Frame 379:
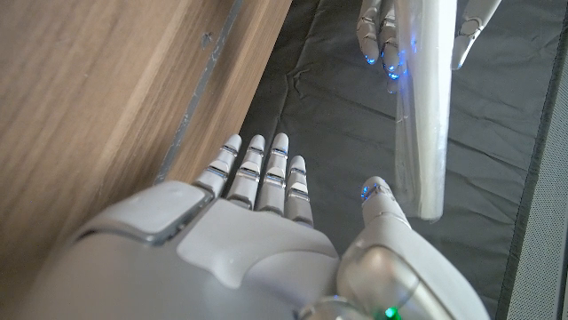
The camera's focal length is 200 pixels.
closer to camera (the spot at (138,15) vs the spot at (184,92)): The spot at (138,15).
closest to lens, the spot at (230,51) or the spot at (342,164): The spot at (230,51).
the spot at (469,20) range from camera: 19 cm.
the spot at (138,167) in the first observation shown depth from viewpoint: 19 cm.
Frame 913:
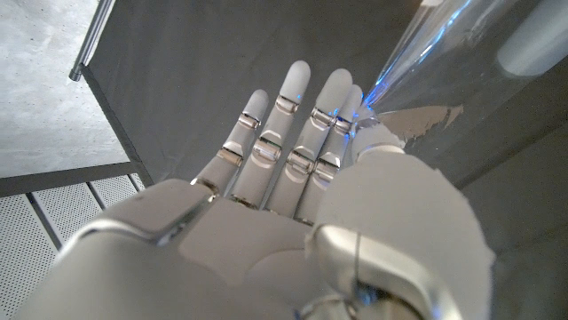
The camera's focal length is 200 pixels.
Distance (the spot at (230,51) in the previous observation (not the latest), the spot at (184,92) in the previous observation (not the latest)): 11 cm.
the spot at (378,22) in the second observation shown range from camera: 29 cm.
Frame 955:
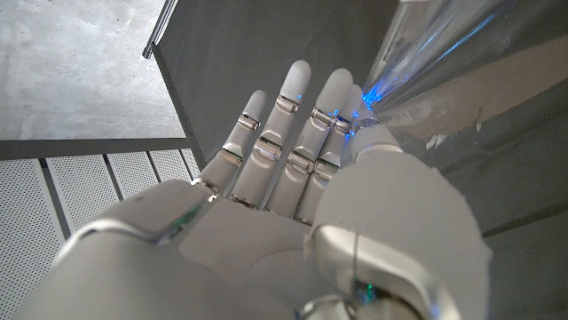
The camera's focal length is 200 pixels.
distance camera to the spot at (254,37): 41 cm.
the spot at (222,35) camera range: 46 cm.
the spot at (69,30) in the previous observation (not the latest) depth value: 55 cm.
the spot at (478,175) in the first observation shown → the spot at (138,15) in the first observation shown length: 80 cm.
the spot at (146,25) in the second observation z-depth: 45 cm.
